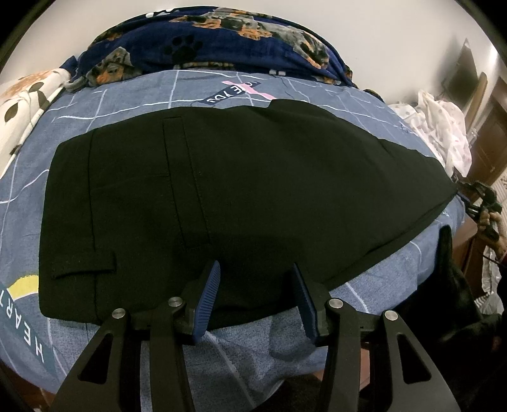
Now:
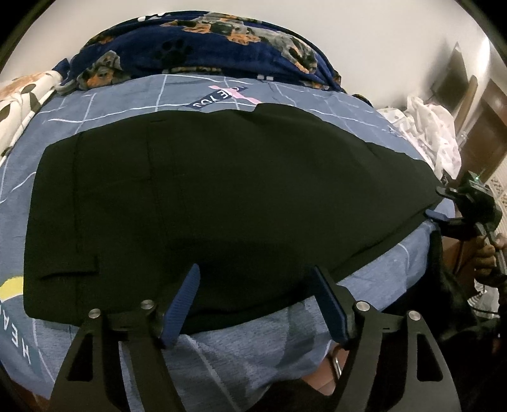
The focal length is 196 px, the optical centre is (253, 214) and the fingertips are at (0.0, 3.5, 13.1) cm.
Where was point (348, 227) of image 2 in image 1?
[362, 224]
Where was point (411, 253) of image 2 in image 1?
[423, 251]
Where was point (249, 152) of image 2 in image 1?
[267, 150]
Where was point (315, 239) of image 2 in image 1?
[331, 236]
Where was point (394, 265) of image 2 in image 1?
[406, 263]
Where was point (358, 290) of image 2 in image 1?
[370, 287]
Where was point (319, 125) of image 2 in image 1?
[333, 121]
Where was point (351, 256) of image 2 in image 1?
[365, 254]
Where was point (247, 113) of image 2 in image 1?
[262, 110]
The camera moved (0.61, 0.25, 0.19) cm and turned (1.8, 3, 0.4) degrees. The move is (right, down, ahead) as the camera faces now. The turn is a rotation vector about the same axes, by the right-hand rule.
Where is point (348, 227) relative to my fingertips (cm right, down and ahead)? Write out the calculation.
In image 1: (362, 224)
Lens distortion: too large to triangulate
Depth by eye ~ 16.5 cm
Right of the camera ~ 8.7 cm
Down from the camera ~ 1.1 cm
Offset = (right, down, depth) - fingertips = (8.7, 1.1, 16.5) - (0.0, 3.5, 13.1) = (8.7, -2.4, 3.4) cm
Is that point where the fingertips would close? no
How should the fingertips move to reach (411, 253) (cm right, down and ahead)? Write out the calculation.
In image 1: (423, 251)
Lens distortion: too large to triangulate
Depth by eye ~ 18.5 cm
Right of the camera ~ 20.0 cm
Down from the camera ~ 5.0 cm
Offset = (right, down, depth) - fingertips = (20.0, 5.0, 18.5) - (0.0, 3.5, 13.1) = (20.0, 1.5, 5.4) cm
Is that point where the fingertips would close? no
